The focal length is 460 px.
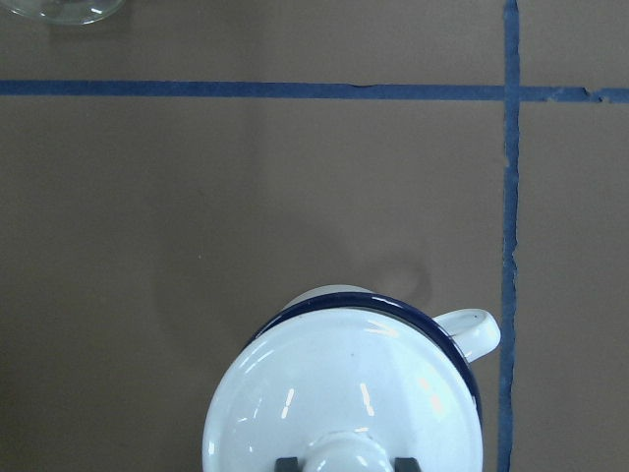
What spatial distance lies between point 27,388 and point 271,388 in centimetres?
22.5

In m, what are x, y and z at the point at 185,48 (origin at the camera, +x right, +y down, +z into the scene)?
(-0.083, -0.121, 0.292)

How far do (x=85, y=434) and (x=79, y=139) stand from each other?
19.0cm

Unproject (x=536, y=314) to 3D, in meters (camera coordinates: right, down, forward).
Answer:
(0.141, 0.048, 0.292)

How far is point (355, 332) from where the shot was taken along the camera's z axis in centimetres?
15.5

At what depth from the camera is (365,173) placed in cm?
29.2

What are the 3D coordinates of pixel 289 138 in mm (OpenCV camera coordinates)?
(-16, -64, 292)

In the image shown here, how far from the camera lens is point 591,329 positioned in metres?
0.292

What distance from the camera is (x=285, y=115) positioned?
0.292 metres

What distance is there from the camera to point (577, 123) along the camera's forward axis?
0.955ft

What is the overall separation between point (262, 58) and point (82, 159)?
13.2 cm

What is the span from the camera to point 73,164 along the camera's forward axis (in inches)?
11.50

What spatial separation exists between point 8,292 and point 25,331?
27 mm

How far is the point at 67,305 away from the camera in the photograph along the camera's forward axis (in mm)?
293

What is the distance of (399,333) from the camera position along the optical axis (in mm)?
157

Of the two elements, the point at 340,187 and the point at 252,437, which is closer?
the point at 252,437

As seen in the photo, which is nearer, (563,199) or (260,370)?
(260,370)

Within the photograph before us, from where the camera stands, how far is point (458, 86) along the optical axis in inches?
11.47

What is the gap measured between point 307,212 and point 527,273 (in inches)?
5.74

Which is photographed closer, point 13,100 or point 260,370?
point 260,370

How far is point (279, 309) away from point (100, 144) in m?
0.156
